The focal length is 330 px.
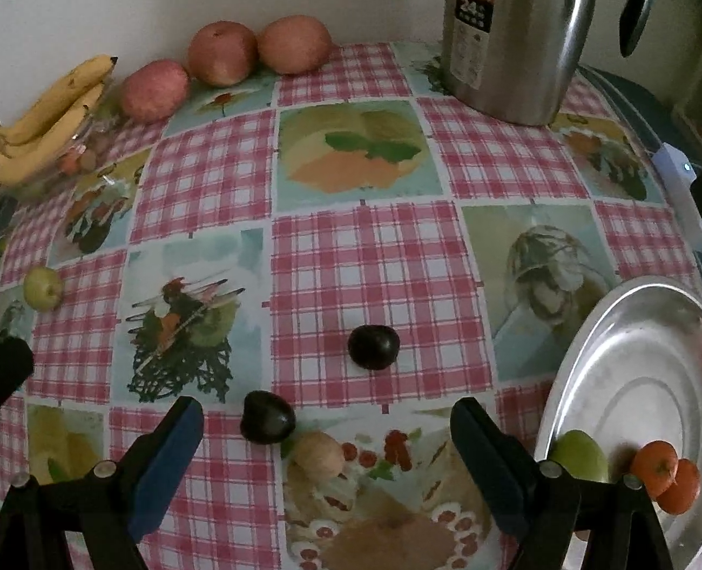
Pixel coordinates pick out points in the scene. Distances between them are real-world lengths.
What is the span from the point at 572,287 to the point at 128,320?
0.304m

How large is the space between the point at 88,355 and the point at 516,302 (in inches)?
11.74

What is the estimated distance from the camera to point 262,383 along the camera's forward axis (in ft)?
0.570

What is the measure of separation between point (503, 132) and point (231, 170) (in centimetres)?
22.4

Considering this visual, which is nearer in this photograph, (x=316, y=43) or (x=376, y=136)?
(x=376, y=136)

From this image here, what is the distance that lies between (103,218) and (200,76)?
0.586 ft

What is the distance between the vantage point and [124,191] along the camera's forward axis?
0.799 ft

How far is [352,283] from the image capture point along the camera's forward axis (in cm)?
19.3

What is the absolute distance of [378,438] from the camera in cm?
15.9

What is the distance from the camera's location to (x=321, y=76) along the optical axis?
0.283 m

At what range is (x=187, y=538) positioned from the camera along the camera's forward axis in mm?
136

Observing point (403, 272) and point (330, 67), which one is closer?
point (403, 272)

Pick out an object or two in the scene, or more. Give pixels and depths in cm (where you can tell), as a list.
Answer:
- green fruit [580, 456]: 12.0 cm
- white power strip [684, 198]
- steel plate [650, 371]
- steel jug [514, 25]
- small tan fruit [318, 454]: 14.0 cm
- dark plum [267, 417]: 14.7 cm

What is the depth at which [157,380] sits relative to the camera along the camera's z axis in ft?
0.582

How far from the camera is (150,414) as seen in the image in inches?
6.64

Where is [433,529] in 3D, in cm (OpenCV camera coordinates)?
(4.7, 12.8, 13.6)

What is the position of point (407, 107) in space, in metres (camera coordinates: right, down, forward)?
(0.051, -0.153, 0.254)

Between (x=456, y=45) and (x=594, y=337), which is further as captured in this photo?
(x=456, y=45)
